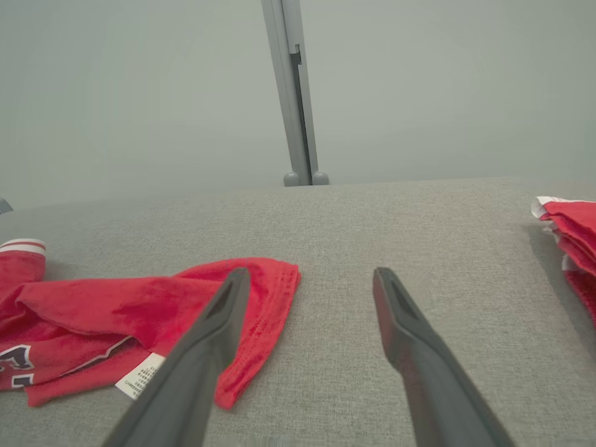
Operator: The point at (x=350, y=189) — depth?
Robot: around 42.3 centimeters
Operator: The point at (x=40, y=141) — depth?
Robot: around 84.6 centimeters
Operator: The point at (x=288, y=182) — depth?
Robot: around 79.1 centimeters
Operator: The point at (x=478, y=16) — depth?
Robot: around 53.7 centimeters
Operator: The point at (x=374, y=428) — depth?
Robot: around 16.5 centimeters
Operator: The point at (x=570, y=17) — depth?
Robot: around 51.0 centimeters
